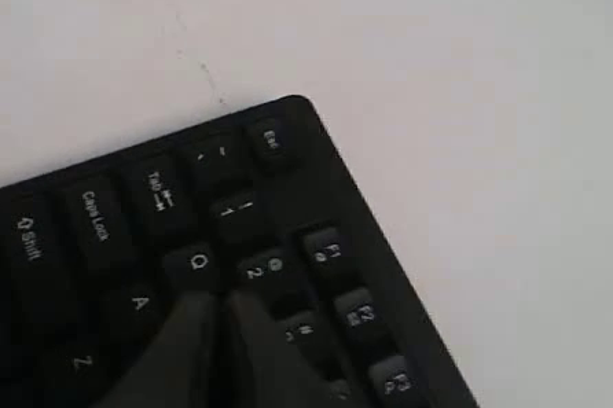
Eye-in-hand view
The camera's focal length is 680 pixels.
How far away from the fingertips is the keyboard @ (14, 298)?
A) 7.8 cm
B) 11.6 cm
A
